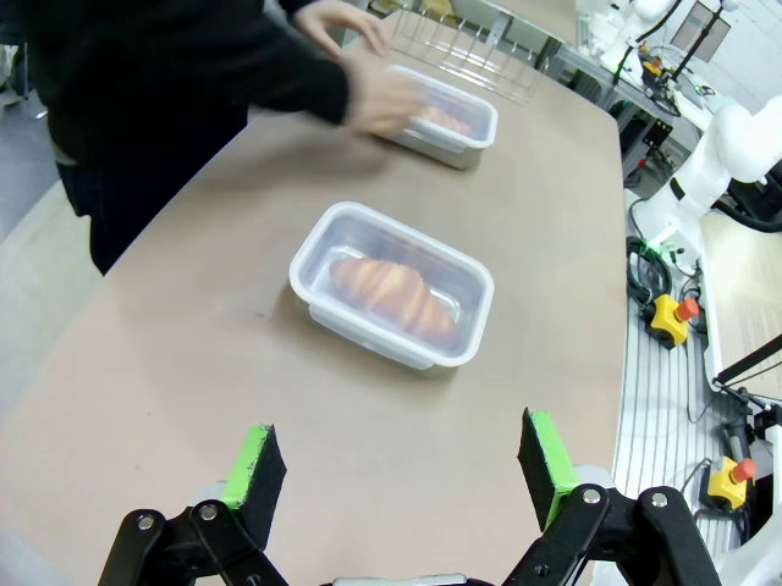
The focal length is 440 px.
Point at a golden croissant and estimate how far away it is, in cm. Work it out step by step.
Position in the image: (392, 292)
Edge pixels: (335, 262), (456, 326)
Apparent size = √((456 − 335)² + (326 − 262)²) = 137 px
Physical size ≈ 14.6 cm
Depth = focal length × physical size ÷ apparent size = 440 × 14.6 ÷ 137 = 46.9 cm
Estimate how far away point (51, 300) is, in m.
1.167
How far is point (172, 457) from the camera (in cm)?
33.7
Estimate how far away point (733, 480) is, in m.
0.577
